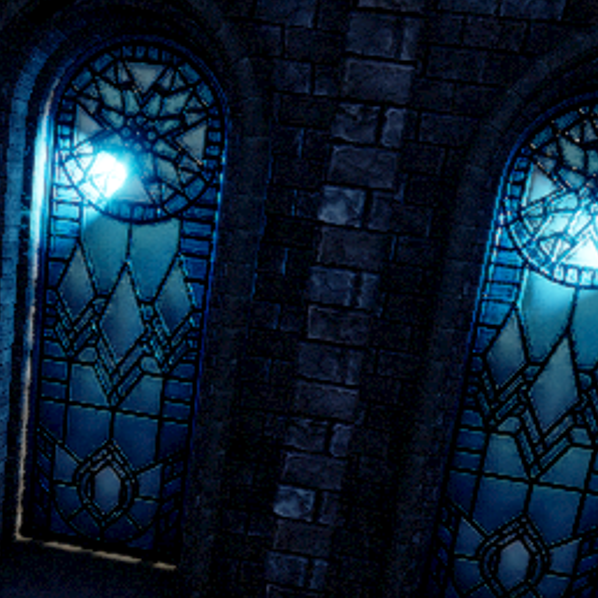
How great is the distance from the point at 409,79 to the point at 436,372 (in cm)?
170

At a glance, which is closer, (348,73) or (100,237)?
(348,73)

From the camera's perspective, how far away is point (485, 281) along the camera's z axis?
501 cm

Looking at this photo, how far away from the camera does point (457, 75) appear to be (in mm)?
4489

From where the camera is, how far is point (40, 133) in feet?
16.5

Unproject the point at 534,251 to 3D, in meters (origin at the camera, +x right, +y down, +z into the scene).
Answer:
(1.51, -0.29, 4.96)

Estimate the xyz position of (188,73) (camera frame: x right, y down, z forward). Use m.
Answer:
(-0.74, -1.47, 4.99)

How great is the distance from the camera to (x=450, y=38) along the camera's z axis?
14.7 ft

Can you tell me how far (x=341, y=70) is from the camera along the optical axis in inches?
176

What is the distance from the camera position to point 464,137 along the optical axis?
4.53 metres

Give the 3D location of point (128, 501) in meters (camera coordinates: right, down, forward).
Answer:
(-1.29, 1.54, 5.41)

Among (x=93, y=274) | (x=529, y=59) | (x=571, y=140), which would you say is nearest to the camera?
(x=529, y=59)

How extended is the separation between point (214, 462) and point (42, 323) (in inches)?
67.5

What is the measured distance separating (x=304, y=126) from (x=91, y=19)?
1.48 m

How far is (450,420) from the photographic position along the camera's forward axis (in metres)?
4.71

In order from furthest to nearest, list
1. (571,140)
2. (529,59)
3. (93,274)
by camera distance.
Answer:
(93,274) > (571,140) > (529,59)

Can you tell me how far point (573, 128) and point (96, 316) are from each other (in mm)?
3394

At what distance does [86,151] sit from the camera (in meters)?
5.10

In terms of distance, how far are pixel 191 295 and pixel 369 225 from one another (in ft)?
4.55

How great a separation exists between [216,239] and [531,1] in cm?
236

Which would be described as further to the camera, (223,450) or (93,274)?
(93,274)

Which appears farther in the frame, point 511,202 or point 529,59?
point 511,202

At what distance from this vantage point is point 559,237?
195 inches
